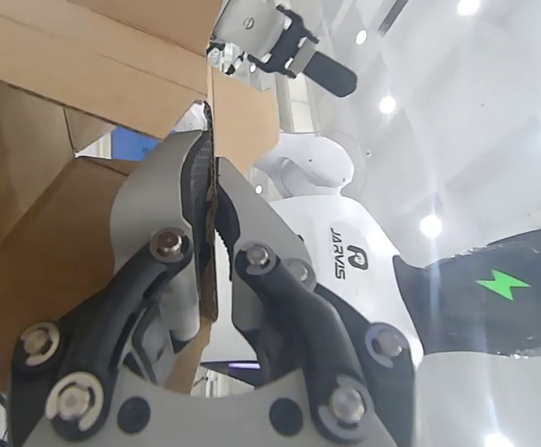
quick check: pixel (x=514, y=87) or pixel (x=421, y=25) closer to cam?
Pixel (x=514, y=87)
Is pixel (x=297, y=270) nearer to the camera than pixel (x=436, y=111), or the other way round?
Pixel (x=297, y=270)
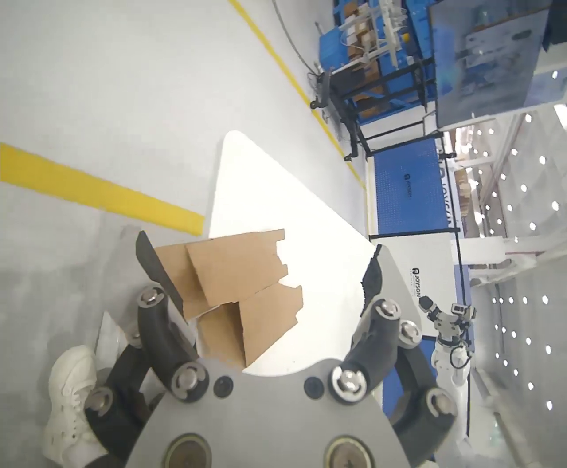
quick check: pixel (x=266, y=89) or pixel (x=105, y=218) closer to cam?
Pixel (x=105, y=218)
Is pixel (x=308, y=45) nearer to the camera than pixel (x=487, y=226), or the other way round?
Pixel (x=308, y=45)
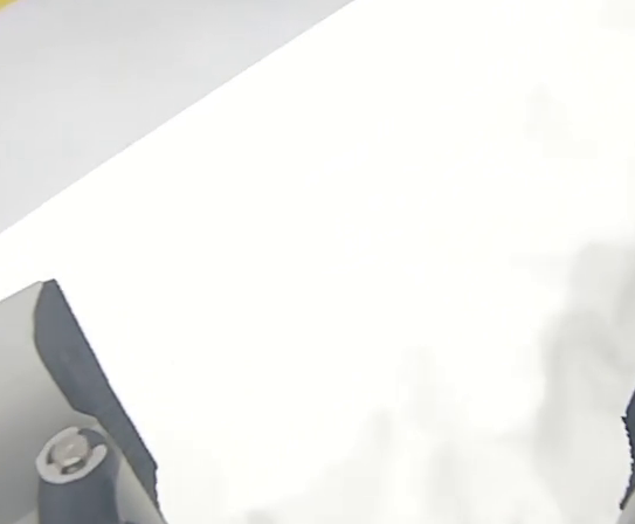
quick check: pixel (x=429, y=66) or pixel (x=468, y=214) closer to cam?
Pixel (x=468, y=214)
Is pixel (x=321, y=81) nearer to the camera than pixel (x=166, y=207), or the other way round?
Pixel (x=166, y=207)
